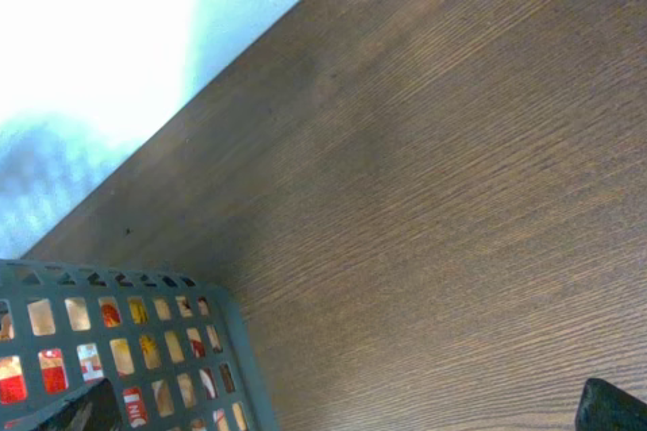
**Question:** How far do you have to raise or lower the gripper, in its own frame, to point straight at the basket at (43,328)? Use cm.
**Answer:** 9.3 down

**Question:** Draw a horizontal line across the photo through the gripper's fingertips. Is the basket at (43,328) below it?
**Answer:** no

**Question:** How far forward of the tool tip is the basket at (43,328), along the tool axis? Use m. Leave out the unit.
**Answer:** 0.154

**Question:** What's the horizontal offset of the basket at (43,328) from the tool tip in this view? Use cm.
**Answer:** 19.7 to the left

